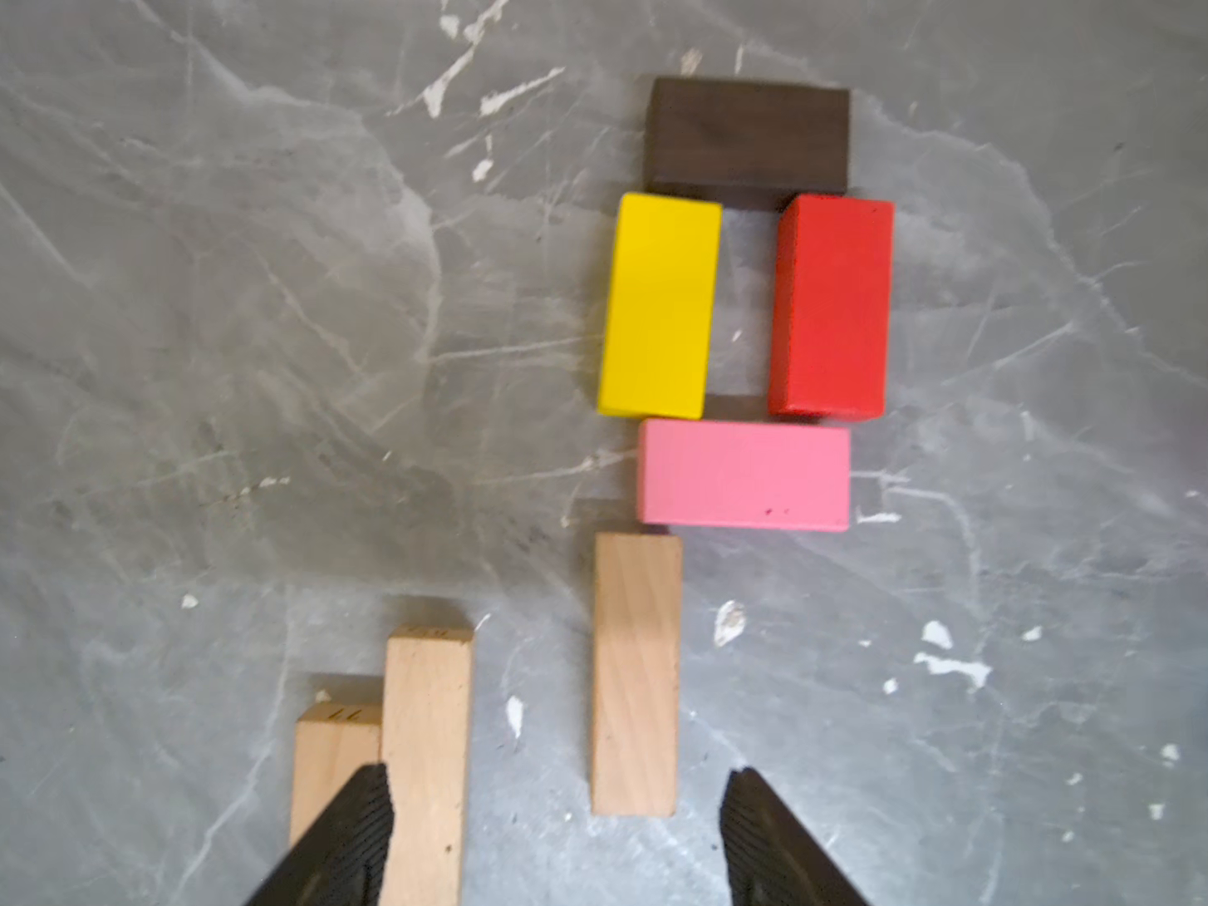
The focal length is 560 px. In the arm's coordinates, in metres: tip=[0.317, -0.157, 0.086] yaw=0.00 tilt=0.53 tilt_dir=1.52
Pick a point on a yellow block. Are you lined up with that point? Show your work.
Yellow block: pixel (666, 240)
Where the gripper would land: (538, 671)
Gap right in the image ≈ 0.037 m
Gap up in the image ≈ 0.121 m
Image right, in the arm's axes = (cos(yaw), sin(yaw)) = (cos(0.00), sin(0.00)) = (1.000, 0.000)
Image up, in the arm's axes = (-sin(yaw), cos(yaw)) = (0.000, 1.000)
Move = gap right × image right + gap up × image up = 0.037 × (1.000, 0.000) + 0.121 × (0.000, 1.000) = (0.037, 0.121) m
Target = tip + move = (0.317, -0.157) + (0.037, 0.121) = (0.354, -0.036) m
Distance to move = √(0.037² + 0.121²) = 0.127 m
Lined up (within 0.02 m)? 0.127 ≥ 0.02, so no
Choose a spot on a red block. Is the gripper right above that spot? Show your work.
Red block: pixel (832, 264)
Where the gripper would land: (538, 671)
Gap right in the image ≈ 0.087 m
Gap up in the image ≈ 0.115 m
Image right, in the arm's axes = (cos(yaw), sin(yaw)) = (cos(0.00), sin(0.00)) = (1.000, 0.000)
Image up, in the arm's axes = (-sin(yaw), cos(yaw)) = (0.000, 1.000)
Move = gap right × image right + gap up × image up = 0.087 × (1.000, 0.000) + 0.115 × (0.000, 1.000) = (0.087, 0.115) m
Target = tip + move = (0.317, -0.157) + (0.087, 0.115) = (0.404, -0.042) m
Distance to move = √(0.087² + 0.115²) = 0.144 m
Lined up (within 0.02 m)? 0.144 ≥ 0.02, so no
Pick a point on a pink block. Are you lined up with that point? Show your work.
Pink block: pixel (766, 475)
Where the gripper would land: (538, 671)
Gap right in the image ≈ 0.066 m
Gap up in the image ≈ 0.056 m
Image right, in the arm's axes = (cos(yaw), sin(yaw)) = (cos(0.00), sin(0.00)) = (1.000, 0.000)
Image up, in the arm's axes = (-sin(yaw), cos(yaw)) = (0.000, 1.000)
Move = gap right × image right + gap up × image up = 0.066 × (1.000, 0.000) + 0.056 × (0.000, 1.000) = (0.066, 0.056) m
Target = tip + move = (0.317, -0.157) + (0.066, 0.056) = (0.383, -0.101) m
Distance to move = √(0.066² + 0.056²) = 0.087 m
Lined up (within 0.02 m)? 0.087 ≥ 0.02, so no
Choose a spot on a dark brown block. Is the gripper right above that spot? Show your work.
Dark brown block: pixel (743, 143)
Where the gripper would land: (538, 671)
Gap right in the image ≈ 0.061 m
Gap up in the image ≈ 0.150 m
Image right, in the arm's axes = (cos(yaw), sin(yaw)) = (cos(0.00), sin(0.00)) = (1.000, 0.000)
Image up, in the arm's axes = (-sin(yaw), cos(yaw)) = (0.000, 1.000)
Move = gap right × image right + gap up × image up = 0.061 × (1.000, 0.000) + 0.150 × (0.000, 1.000) = (0.061, 0.150) m
Target = tip + move = (0.317, -0.157) + (0.061, 0.150) = (0.378, -0.007) m
Distance to move = √(0.061² + 0.150²) = 0.162 m
Lined up (within 0.02 m)? 0.162 ≥ 0.02, so no
